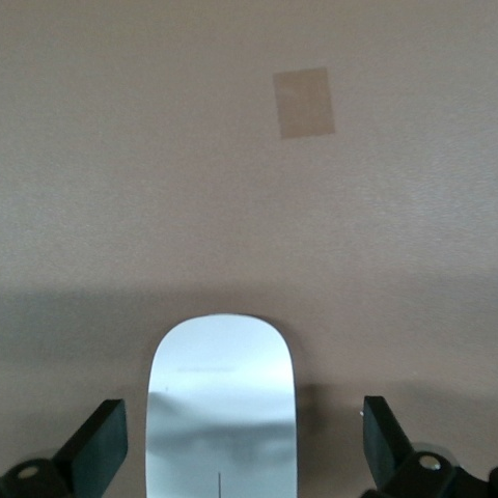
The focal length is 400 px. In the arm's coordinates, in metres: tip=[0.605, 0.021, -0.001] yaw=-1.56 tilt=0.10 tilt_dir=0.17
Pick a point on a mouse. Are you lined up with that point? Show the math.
Mouse: pixel (221, 405)
Where the gripper would land: (246, 405)
Gap right in the image ≈ -0.009 m
Gap up in the image ≈ 0.004 m
Image right, in the arm's axes = (cos(yaw), sin(yaw)) = (cos(-1.56), sin(-1.56)) = (0.011, -1.000)
Image up, in the arm's axes = (-sin(yaw), cos(yaw)) = (1.000, 0.011)
Move = gap right × image right + gap up × image up = -0.009 × (0.011, -1.000) + 0.004 × (1.000, 0.011) = (0.004, 0.009) m
Target = tip + move = (0.605, 0.021) + (0.004, 0.009) = (0.609, 0.030) m
Distance to move = √(0.004² + 0.009²) = 0.010 m
Lined up (within 0.02 m)? 0.010 < 0.02, so yes
